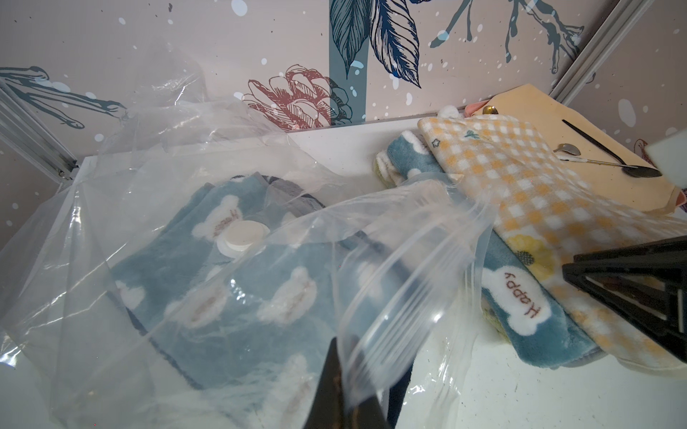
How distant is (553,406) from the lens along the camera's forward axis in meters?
0.28

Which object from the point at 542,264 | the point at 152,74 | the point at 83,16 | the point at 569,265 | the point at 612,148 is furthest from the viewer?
the point at 612,148

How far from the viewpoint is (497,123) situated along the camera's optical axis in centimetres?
38.9

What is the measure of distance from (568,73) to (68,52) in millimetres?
1085

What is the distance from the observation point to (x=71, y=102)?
421 mm

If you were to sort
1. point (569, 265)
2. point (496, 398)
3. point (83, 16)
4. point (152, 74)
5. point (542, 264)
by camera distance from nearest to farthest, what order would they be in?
point (569, 265), point (542, 264), point (496, 398), point (83, 16), point (152, 74)

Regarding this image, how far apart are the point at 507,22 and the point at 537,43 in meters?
0.13

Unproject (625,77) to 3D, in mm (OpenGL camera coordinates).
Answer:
(663, 290, -560)

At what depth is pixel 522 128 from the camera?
39.3 centimetres

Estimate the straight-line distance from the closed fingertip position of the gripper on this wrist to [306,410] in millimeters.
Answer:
186

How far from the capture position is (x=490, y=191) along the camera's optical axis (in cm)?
29.5

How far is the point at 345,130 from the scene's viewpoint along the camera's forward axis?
543mm

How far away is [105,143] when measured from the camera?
48.3 centimetres

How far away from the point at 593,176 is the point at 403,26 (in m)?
0.48

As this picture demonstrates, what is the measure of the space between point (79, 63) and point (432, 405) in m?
0.69

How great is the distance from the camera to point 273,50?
1.475ft

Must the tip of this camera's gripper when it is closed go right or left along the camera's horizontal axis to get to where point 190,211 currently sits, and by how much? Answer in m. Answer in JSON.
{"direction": "left", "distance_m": 0.219}

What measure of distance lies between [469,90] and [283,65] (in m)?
0.47

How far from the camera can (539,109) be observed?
0.61 metres

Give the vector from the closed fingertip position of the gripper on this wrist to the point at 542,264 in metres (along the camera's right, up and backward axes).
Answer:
(0.212, -0.004, -0.158)

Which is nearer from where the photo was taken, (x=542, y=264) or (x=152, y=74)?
(x=542, y=264)

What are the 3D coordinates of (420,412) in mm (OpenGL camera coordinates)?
(90, -215, -272)

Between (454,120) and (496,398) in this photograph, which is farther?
(454,120)

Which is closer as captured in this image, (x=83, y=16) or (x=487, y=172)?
(x=487, y=172)

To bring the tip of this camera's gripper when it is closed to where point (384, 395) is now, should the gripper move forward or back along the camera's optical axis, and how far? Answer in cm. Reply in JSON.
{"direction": "forward", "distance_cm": 16.5}

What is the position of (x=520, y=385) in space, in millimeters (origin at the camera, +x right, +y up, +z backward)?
(217, -199, -291)

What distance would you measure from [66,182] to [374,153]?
611 millimetres
